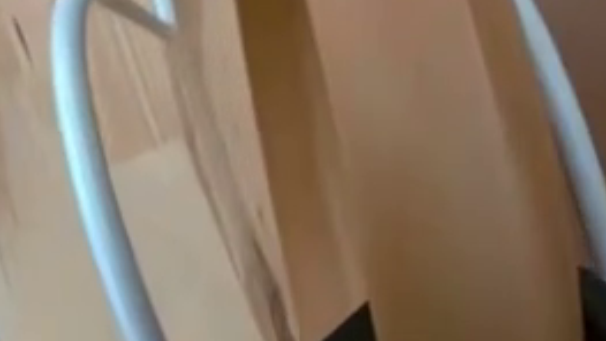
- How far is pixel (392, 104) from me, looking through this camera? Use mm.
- 68 mm
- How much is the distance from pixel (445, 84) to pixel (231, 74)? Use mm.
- 208 mm
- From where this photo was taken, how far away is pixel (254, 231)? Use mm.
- 259 mm
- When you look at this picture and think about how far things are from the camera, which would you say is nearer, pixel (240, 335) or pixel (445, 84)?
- Pixel (445, 84)
